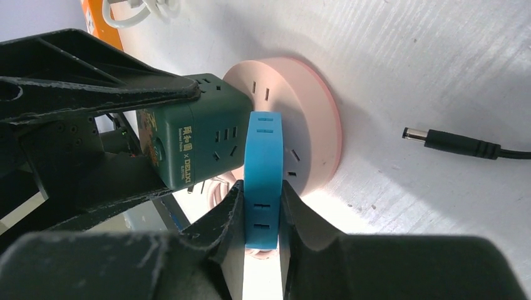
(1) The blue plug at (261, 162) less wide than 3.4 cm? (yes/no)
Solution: Yes
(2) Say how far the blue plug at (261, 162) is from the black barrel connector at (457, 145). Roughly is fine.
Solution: 8 cm
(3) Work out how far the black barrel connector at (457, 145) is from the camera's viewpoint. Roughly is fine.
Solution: 11 cm
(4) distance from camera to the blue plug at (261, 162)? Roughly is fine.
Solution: 11 cm
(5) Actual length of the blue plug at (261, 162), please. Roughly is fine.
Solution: 7 cm
